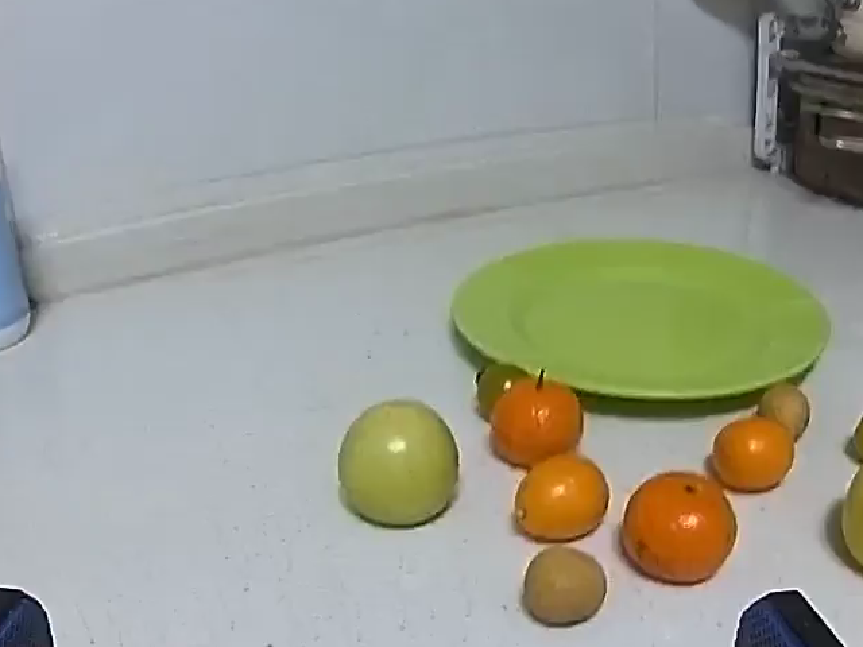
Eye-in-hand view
Input: Need the farther of the pale green apple-like fruit @ column 399, row 464 and the large orange @ column 676, row 530 from the camera.
Output: pale green apple-like fruit
Input: How wide is the pale green apple-like fruit @ column 399, row 464, so I know how far to open the claw in centimeters? Number only.
Output: 4.6
